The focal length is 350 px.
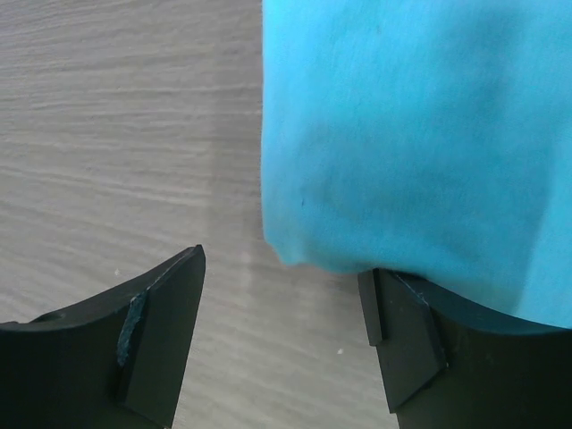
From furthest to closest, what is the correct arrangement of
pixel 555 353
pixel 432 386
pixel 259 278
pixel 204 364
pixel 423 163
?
pixel 204 364
pixel 259 278
pixel 423 163
pixel 432 386
pixel 555 353

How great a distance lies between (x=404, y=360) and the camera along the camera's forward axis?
9.7cm

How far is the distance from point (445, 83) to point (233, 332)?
0.155 meters

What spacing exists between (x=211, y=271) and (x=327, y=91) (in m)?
0.121

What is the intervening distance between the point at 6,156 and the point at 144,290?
0.866 feet

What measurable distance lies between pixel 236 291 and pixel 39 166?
0.186 metres

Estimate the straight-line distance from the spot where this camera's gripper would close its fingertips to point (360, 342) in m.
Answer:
0.054

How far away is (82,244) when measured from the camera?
0.793ft

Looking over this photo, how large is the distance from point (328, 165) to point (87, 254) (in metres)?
0.203

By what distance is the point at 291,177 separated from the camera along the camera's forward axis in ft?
0.398

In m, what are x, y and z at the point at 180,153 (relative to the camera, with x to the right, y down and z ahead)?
(-0.059, -0.034, 0.193)

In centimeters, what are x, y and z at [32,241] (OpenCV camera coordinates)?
(-19.9, 2.2, 27.0)

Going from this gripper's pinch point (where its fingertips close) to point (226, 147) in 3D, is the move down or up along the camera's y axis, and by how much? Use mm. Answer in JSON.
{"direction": "up", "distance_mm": 52}

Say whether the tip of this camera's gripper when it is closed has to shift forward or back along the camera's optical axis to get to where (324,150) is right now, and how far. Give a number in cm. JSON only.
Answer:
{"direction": "back", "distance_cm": 3.6}

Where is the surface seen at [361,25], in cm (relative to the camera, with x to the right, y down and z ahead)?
(2.2, -5.7, 10.4)

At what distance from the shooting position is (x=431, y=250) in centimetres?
11.0

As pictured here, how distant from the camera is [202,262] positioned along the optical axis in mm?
149

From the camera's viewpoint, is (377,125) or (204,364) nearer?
(377,125)

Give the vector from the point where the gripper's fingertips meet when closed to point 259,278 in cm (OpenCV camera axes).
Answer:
(-1.1, 1.5, 2.9)

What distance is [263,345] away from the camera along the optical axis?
182mm

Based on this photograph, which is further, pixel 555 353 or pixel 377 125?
pixel 377 125

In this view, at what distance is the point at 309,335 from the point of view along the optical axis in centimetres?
16.9

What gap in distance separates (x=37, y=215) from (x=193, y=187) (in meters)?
0.158

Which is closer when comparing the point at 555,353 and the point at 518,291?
the point at 555,353

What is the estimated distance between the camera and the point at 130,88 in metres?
0.204

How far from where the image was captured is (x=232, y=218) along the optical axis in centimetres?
18.2

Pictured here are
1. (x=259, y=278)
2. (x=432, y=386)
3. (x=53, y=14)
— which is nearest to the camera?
(x=432, y=386)
